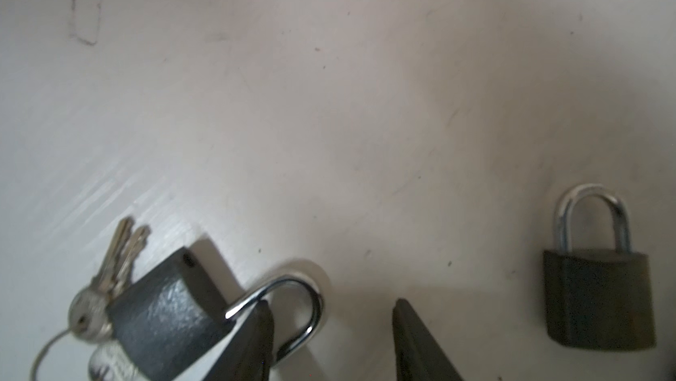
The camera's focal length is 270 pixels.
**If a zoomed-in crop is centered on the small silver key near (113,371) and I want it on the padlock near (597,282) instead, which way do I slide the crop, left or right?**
right

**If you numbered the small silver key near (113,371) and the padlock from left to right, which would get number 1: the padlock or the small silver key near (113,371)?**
the small silver key

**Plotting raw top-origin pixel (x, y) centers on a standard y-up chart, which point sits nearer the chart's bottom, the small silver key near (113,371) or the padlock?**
the padlock

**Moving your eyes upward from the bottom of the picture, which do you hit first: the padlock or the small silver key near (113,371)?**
the small silver key

